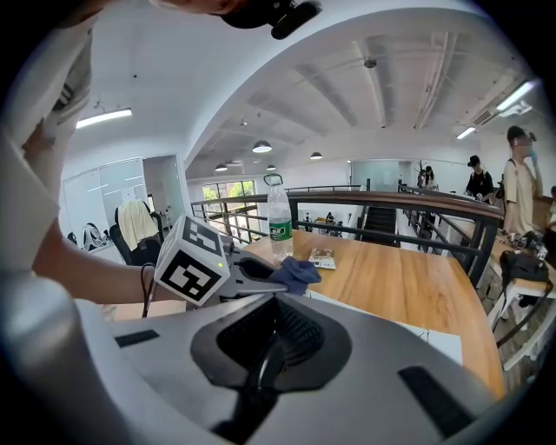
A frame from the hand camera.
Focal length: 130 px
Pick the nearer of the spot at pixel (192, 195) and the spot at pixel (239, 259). The spot at pixel (239, 259).
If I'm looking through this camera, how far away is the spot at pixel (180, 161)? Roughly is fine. Approx. 9ft.
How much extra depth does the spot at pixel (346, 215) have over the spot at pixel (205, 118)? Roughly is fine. Approx. 12ft.
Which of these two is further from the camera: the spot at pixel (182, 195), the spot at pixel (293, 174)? The spot at pixel (293, 174).
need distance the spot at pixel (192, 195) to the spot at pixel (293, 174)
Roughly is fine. Approx. 16ft.
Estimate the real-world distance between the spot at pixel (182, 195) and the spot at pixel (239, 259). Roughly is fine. Approx. 12ft.
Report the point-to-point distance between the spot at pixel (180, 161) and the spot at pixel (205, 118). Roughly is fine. Approx. 6ft.
